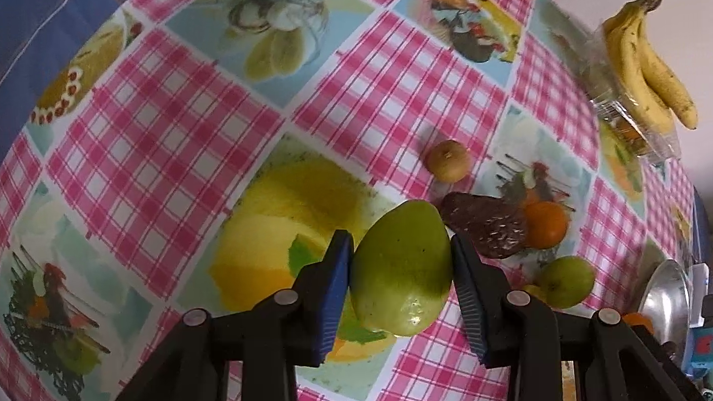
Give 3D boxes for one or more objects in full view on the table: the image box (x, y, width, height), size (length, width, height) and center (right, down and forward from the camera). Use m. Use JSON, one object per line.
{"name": "small brown round fruit", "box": [426, 140, 46, 43], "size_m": [0.025, 0.021, 0.020], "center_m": [0.054, -0.021, 0.183]}

